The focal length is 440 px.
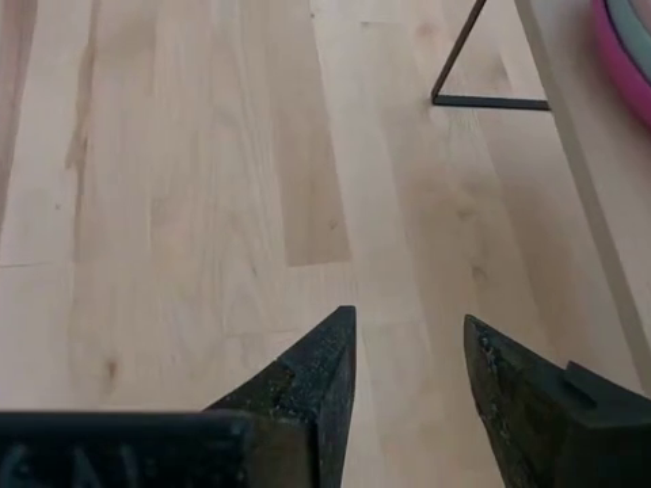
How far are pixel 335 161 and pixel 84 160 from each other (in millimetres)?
185

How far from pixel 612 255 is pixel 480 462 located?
6.49 inches

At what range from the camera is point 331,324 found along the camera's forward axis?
0.095m

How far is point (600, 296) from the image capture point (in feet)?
1.096

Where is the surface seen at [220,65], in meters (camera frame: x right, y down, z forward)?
(-0.089, -0.152, 0.385)

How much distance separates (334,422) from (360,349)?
0.226 m

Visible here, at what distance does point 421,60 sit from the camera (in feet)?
1.365

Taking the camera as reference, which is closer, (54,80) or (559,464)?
(559,464)

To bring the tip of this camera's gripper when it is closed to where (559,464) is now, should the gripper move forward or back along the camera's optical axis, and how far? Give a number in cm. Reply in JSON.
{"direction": "back", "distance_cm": 4.8}

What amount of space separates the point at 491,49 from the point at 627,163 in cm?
28.4

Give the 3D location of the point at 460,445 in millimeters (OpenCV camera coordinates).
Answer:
(88, 131, 280)

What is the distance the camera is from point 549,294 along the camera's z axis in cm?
33.0

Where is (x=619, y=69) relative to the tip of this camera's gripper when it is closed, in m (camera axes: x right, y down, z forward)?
(0.124, -0.105, 0.096)

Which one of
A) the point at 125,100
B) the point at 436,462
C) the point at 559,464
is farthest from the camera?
the point at 125,100

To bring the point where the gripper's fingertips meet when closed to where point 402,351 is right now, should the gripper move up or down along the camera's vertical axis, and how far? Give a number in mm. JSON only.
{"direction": "down", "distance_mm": 55}

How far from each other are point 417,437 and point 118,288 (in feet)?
0.713

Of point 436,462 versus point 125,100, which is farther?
point 125,100

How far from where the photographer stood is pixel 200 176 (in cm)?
34.0

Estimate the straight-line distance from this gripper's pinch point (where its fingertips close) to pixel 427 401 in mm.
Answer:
207

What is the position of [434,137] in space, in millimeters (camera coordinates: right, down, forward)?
(96, -93, 380)

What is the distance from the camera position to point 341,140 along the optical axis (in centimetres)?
36.8

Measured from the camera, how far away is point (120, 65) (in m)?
0.374

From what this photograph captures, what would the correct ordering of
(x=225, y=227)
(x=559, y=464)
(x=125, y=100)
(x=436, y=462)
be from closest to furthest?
(x=559, y=464)
(x=436, y=462)
(x=225, y=227)
(x=125, y=100)

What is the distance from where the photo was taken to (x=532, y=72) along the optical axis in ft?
1.405

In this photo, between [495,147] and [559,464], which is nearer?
[559,464]

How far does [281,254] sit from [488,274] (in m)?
0.158

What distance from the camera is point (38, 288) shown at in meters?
0.295
